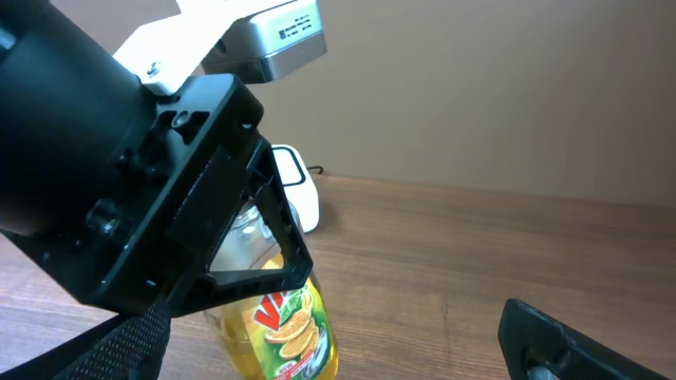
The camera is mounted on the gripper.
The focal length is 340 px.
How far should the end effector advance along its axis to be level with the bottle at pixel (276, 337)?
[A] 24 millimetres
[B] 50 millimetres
B

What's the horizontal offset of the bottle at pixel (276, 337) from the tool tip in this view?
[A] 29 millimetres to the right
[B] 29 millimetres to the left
B

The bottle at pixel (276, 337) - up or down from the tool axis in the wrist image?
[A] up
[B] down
B

